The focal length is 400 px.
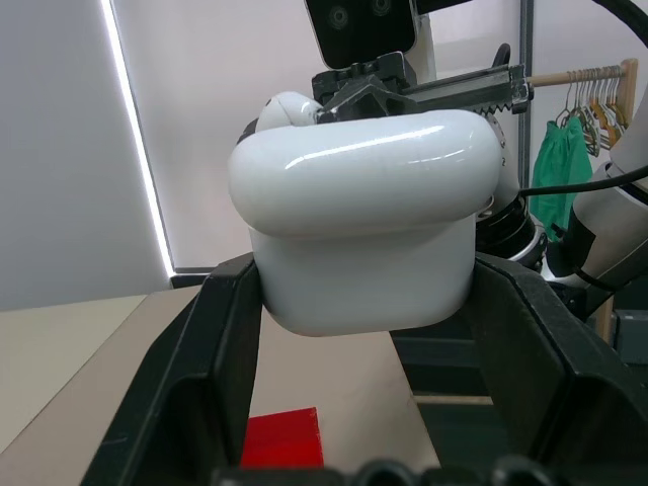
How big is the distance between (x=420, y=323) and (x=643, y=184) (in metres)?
0.25

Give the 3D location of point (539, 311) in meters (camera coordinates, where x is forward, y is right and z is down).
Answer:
(0.068, 0.037, 0.012)

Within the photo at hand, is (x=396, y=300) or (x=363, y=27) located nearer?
(x=396, y=300)

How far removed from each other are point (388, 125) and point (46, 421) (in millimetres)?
465

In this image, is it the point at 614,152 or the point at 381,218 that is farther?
the point at 614,152

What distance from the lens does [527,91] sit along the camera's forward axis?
13.4 centimetres

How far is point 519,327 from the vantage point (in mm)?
70

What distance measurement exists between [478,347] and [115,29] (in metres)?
1.48

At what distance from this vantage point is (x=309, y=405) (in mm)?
352

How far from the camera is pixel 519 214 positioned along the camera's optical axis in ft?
0.90

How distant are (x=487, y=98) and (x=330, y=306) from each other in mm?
98

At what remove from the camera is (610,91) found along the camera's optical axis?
0.84 m

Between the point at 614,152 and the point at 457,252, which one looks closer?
the point at 457,252

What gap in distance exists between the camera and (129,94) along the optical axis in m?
1.25

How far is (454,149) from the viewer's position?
0.07 meters

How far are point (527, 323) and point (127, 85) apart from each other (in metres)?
1.45

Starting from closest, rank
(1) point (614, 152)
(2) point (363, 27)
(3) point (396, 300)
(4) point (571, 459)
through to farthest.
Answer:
(4) point (571, 459)
(3) point (396, 300)
(2) point (363, 27)
(1) point (614, 152)

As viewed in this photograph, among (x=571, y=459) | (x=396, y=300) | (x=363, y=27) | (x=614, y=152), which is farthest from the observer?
(x=614, y=152)

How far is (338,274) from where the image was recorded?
0.09 meters

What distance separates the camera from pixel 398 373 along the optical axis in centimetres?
38.1

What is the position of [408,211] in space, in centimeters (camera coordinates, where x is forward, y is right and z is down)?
(7.5, 1.6, -0.6)

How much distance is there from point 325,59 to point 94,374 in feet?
1.50

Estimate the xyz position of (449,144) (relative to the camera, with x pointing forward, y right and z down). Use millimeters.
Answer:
(72, 23, -18)
